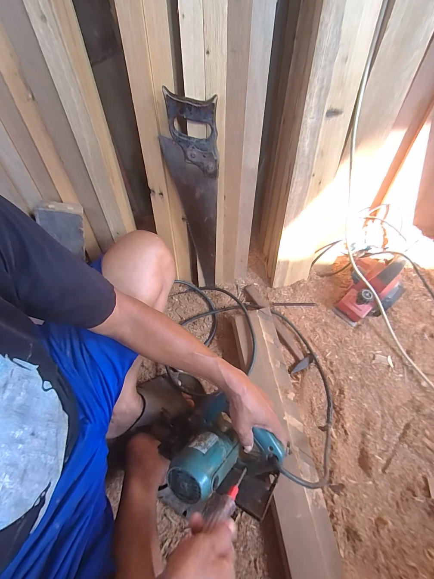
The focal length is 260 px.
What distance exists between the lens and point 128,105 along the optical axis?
631mm

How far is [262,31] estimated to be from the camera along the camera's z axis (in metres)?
0.396

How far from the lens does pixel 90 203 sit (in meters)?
0.523

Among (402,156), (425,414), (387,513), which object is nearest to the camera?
(387,513)

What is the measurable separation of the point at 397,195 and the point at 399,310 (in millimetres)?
401

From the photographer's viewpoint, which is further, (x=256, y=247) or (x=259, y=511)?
(x=256, y=247)

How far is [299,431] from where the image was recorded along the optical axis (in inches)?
23.19

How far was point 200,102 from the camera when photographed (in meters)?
0.431

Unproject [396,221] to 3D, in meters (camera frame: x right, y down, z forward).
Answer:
(0.628, -0.237, 0.892)

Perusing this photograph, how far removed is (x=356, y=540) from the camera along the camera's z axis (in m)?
0.549

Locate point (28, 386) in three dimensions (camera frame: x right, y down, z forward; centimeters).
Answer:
(-21.9, 11.2, 29.7)

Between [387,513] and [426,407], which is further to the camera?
[426,407]

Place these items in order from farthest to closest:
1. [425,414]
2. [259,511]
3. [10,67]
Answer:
[425,414], [259,511], [10,67]

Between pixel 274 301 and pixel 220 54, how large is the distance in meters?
0.581

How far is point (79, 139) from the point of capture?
0.433 m

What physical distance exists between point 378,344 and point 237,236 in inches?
19.95

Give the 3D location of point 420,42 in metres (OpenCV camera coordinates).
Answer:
(0.388, -0.471, 0.487)

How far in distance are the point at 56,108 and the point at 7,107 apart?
7.6cm

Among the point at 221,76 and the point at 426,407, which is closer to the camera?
the point at 221,76

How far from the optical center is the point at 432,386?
0.685 m

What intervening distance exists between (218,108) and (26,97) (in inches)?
11.85

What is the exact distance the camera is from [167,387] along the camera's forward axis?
0.650 meters

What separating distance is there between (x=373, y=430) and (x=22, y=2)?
999mm
